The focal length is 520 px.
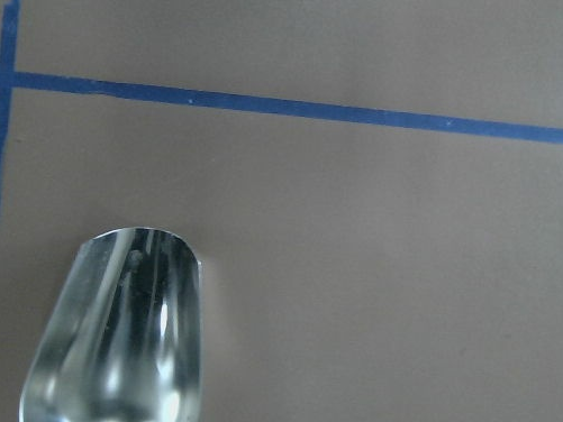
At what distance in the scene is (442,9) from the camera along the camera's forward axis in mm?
339

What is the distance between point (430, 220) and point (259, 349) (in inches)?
5.59

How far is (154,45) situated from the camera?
33.0 centimetres

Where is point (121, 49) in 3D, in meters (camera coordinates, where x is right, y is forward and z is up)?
(-0.100, 0.330, 0.101)

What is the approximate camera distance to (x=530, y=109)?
0.344 meters

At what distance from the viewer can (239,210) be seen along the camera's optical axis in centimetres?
33.7

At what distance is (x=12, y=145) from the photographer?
1.079 ft

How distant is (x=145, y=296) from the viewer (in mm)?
317

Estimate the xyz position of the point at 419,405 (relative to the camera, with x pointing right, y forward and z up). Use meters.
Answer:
(0.093, 0.347, -0.131)

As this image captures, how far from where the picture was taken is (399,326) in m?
0.345

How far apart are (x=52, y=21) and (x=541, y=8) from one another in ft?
1.045

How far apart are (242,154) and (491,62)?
178 millimetres

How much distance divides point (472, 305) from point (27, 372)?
0.954ft

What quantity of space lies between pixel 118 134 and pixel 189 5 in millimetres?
93

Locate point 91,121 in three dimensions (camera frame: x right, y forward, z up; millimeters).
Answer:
(-119, 331, 56)

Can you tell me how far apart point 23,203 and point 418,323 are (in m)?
0.265

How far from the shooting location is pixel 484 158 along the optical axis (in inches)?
13.52

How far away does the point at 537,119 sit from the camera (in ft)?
1.130
